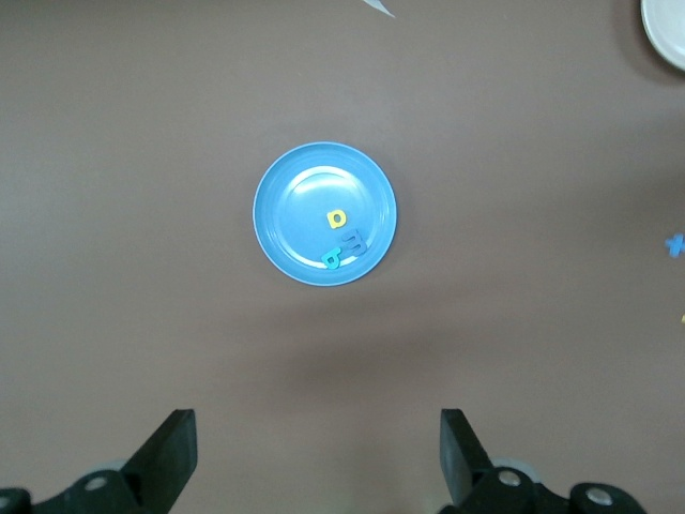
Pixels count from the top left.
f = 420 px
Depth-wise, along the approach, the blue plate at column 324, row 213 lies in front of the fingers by 43.2 centimetres.
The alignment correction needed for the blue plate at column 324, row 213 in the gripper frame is 2.0 centimetres left and 9.2 centimetres up.
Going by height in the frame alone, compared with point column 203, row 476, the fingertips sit higher.
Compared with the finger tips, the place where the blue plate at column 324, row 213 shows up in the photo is higher.
